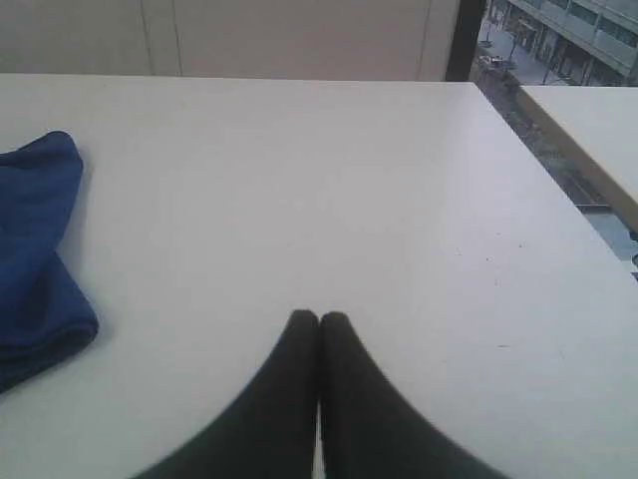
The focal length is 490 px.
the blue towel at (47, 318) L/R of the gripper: Left.
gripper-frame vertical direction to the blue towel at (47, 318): Down.
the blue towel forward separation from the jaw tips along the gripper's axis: 173 mm.
